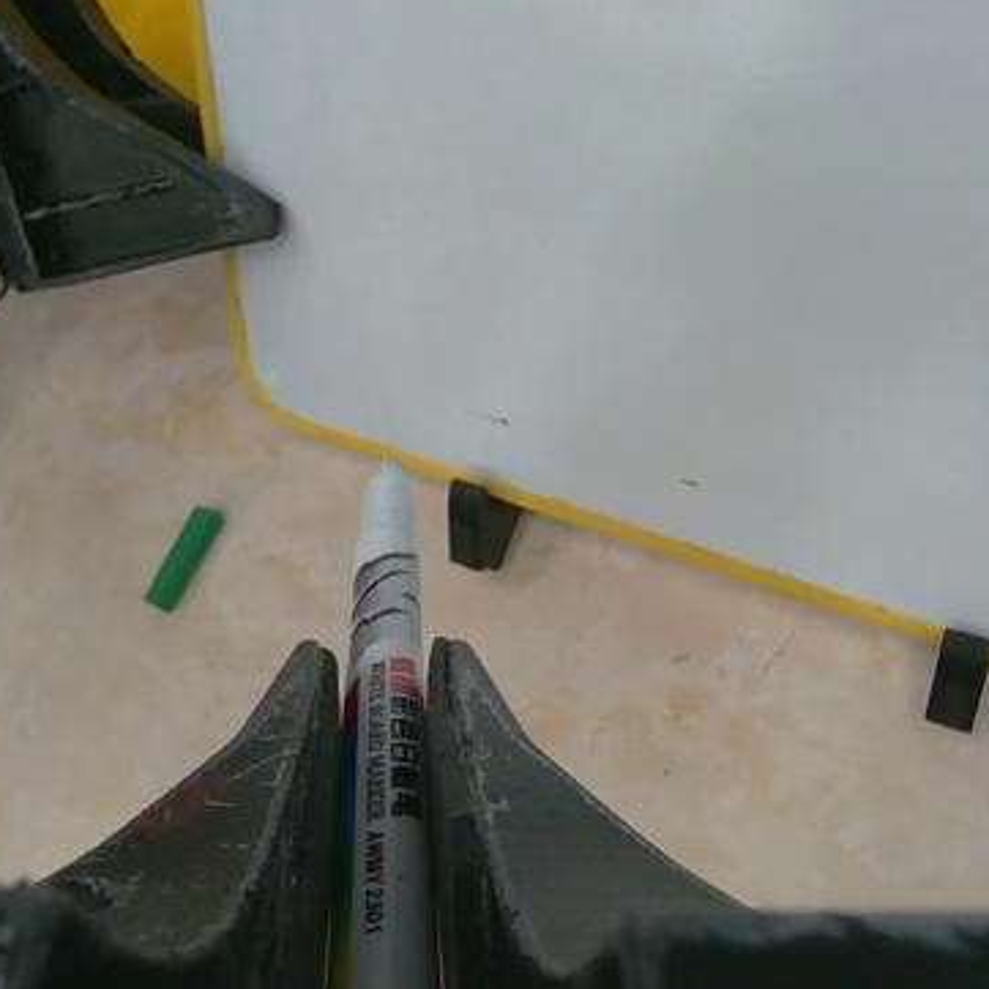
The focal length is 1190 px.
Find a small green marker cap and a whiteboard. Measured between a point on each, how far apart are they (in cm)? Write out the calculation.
Small green marker cap: pixel (203, 523), depth ≈ 44.9 cm
Whiteboard: pixel (932, 209), depth ≈ 27.3 cm
Offset in the image plane ≈ 21.6 cm
Depth offset = 44.9 - 27.3 = 17.6 cm
Distance = √(offset in the image plane² + depth offset²) = √(21.6² + 17.6²) = 27.9 cm
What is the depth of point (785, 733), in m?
0.361
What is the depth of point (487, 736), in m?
0.108
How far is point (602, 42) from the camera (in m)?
0.296
